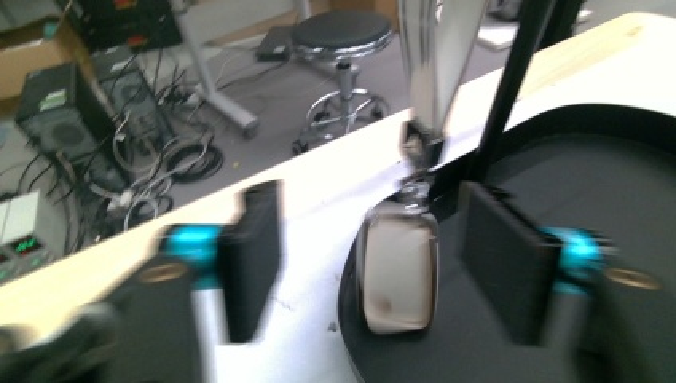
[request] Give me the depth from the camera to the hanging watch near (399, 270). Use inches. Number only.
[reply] 6.8
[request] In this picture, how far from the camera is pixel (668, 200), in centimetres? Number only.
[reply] 24.1
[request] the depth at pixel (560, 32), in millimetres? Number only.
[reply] 1153
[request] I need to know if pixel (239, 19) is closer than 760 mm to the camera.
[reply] no
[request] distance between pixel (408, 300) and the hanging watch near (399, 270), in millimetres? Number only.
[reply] 18
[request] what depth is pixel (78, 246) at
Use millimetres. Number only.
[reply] 1210
